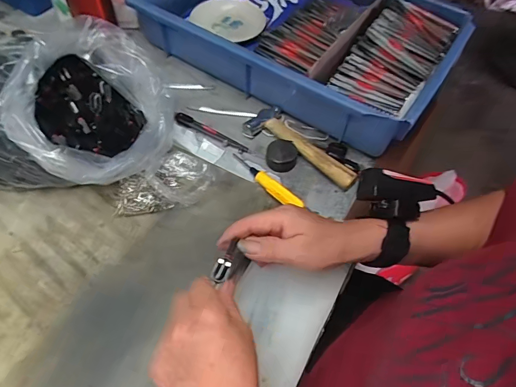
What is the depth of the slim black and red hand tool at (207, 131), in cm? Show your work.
Opposite edges: (174, 115), (248, 150)
Physical size parallel to the image plane ≈ 10.7 cm
Size in the image = sqrt((248 - 174)^2 + (150 - 115)^2) = 82 px
Focal length ≈ 380 px
Depth = focal length * physical size / size in the image = 380 * 10.7 / 82 = 49.6 cm
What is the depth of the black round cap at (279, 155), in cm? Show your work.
Opposite edges: (281, 139), (281, 172)
Physical size parallel to the image plane ≈ 4.2 cm
Size in the image = 172 - 139 = 33 px
Depth = focal length * physical size / size in the image = 380 * 4.2 / 33 = 48.4 cm
